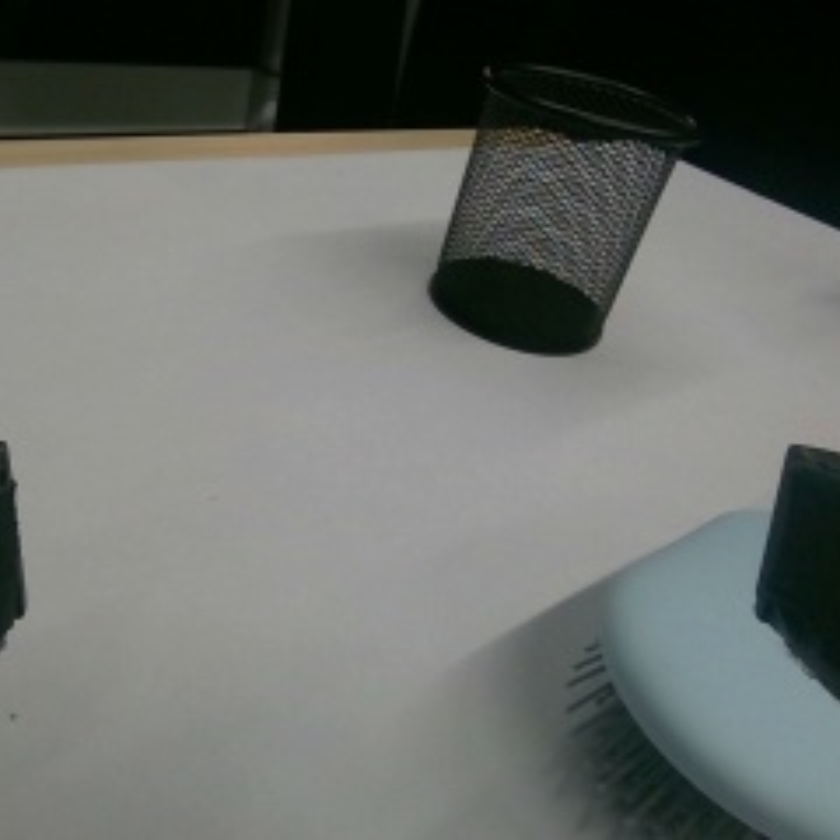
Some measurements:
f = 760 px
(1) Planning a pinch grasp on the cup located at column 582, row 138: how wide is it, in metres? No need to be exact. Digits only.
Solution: 0.08
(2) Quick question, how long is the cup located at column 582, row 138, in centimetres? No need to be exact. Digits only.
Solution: 13
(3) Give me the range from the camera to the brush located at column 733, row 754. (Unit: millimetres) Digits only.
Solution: 135
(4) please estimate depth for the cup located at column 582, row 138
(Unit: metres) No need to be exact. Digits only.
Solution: 0.28
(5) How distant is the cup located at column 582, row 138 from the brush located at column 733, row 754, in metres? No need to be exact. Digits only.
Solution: 0.22
